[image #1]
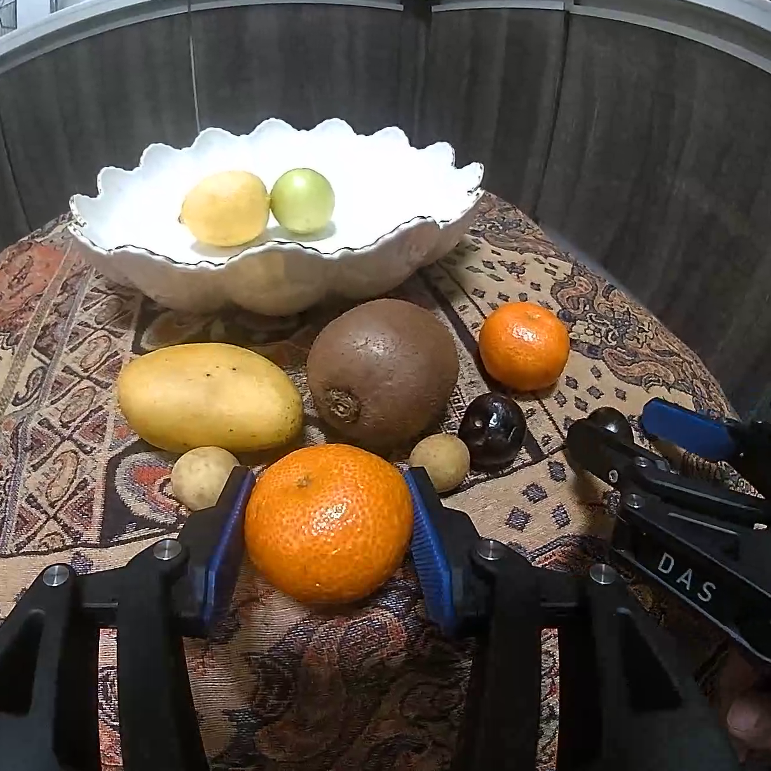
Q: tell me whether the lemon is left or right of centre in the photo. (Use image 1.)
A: left
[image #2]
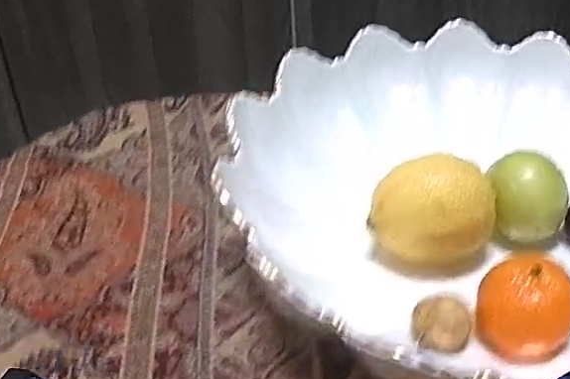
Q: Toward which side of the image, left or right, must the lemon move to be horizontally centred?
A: left
